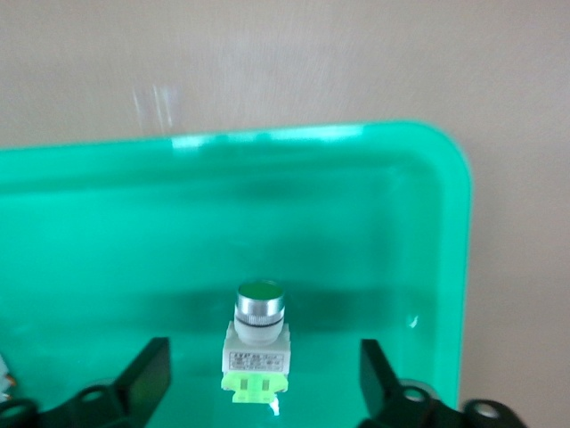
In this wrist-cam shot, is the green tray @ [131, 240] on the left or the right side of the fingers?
left

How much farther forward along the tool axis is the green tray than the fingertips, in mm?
33 millimetres

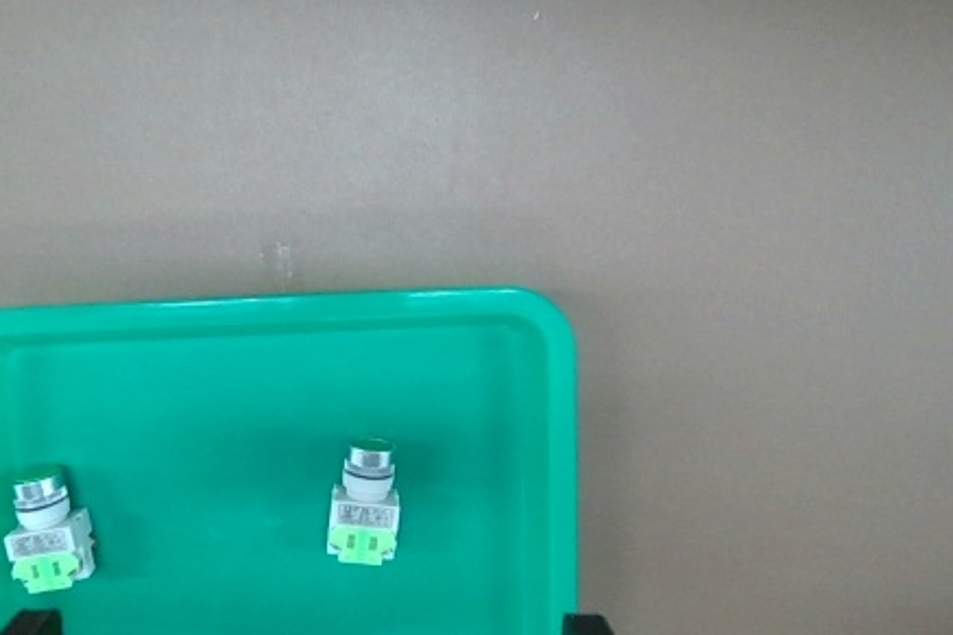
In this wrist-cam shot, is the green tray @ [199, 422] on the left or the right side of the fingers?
left

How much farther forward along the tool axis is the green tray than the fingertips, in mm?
306 millimetres

